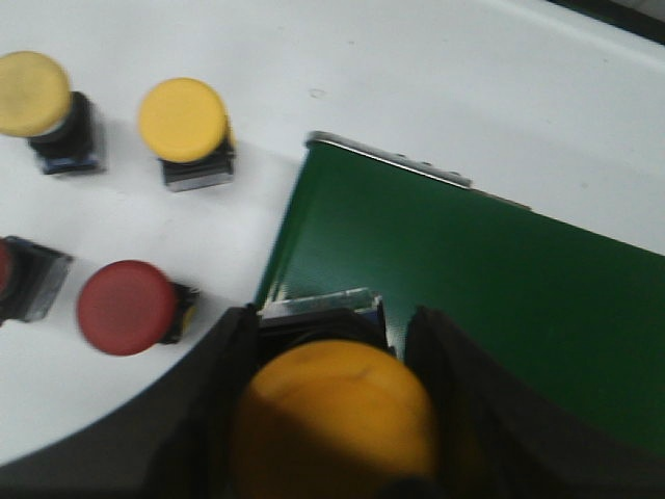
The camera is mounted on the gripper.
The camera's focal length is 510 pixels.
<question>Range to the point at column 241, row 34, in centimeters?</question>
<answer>31.4cm</answer>
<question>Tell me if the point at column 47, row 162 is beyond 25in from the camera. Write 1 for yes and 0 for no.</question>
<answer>0</answer>
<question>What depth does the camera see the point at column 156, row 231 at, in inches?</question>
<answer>11.3in</answer>
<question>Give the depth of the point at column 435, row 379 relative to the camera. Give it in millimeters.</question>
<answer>108mm</answer>
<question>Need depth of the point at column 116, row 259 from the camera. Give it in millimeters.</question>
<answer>281mm</answer>
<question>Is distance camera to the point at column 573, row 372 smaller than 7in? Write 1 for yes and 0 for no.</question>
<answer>0</answer>
